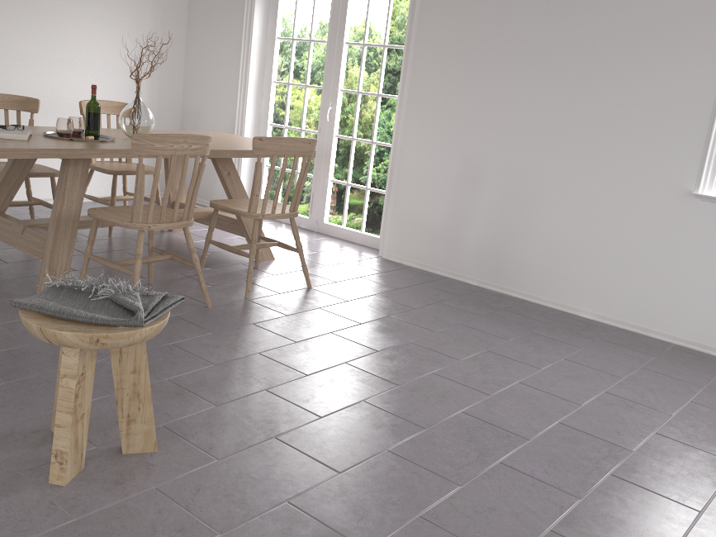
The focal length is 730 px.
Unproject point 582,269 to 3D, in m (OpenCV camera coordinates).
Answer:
(1.37, 0.01, 4.52)

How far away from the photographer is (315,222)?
609cm

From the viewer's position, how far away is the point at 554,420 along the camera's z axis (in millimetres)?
2992

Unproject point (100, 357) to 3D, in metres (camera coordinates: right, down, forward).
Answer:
(-1.08, 0.37, 3.03)

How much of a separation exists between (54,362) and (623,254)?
3.16 metres

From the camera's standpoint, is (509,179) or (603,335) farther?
(509,179)

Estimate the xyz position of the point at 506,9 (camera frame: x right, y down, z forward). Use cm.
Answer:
(93, -163, 462)

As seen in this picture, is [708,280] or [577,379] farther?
[708,280]

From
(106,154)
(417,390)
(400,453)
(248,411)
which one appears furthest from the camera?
(106,154)

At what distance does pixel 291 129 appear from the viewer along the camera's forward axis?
6.14m

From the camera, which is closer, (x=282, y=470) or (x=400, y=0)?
(x=282, y=470)

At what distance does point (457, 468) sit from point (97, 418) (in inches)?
49.3

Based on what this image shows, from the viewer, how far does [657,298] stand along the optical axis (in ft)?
14.0

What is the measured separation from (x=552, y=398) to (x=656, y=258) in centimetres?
148

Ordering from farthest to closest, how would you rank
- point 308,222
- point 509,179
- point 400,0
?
point 308,222
point 400,0
point 509,179

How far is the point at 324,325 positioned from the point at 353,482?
4.93 ft

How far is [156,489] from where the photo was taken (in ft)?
7.08

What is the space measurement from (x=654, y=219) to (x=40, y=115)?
14.8 feet

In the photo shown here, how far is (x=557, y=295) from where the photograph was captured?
464 centimetres

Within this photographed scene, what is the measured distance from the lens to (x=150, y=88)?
639 centimetres

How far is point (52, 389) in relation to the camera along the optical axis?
8.83 feet

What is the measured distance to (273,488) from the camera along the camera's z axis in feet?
7.34

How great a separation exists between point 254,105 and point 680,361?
13.1 feet
